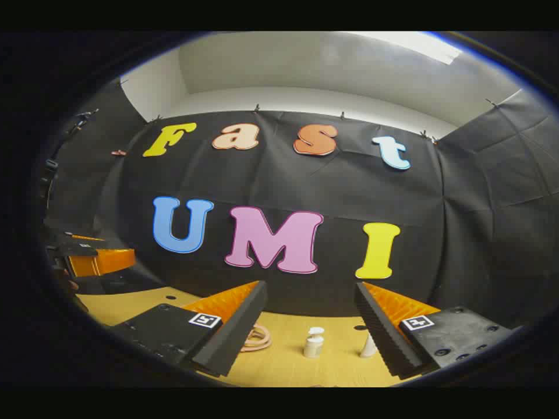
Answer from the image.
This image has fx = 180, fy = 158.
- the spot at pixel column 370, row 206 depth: 64.7 centimetres
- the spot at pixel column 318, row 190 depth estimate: 68.8 centimetres
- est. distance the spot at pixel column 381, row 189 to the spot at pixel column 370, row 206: 10.8 centimetres
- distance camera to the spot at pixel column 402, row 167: 67.2 centimetres
